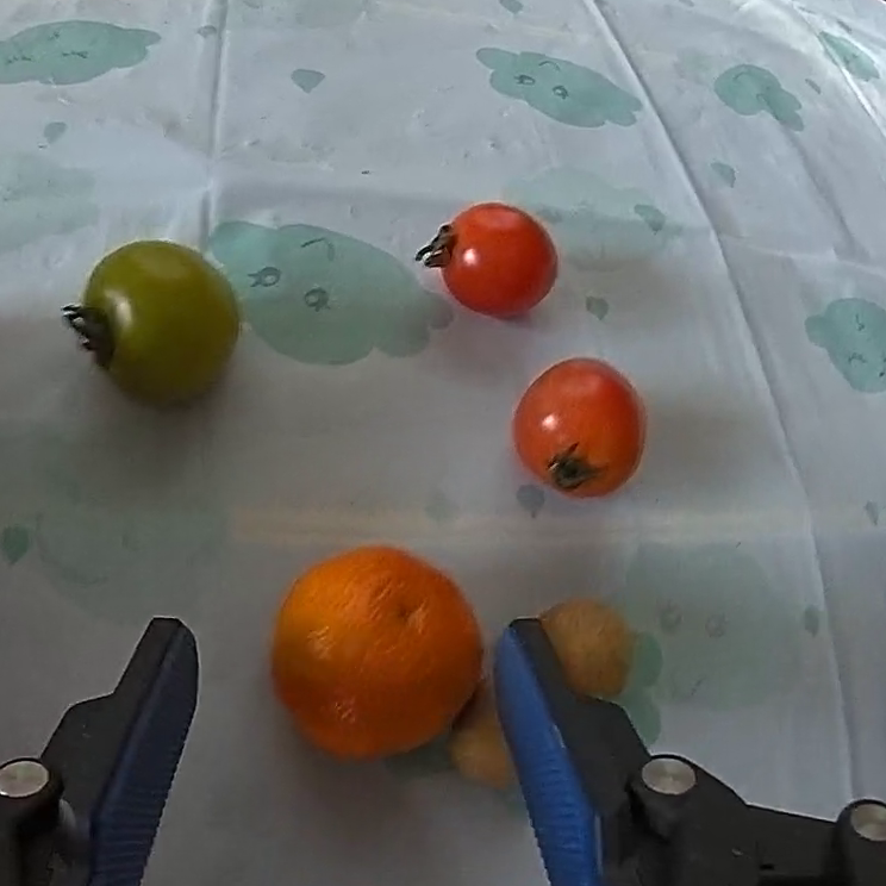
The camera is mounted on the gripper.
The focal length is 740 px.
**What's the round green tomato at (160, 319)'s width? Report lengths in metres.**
About 0.037 metres.

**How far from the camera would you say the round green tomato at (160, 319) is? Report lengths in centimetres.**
About 14.9 centimetres.

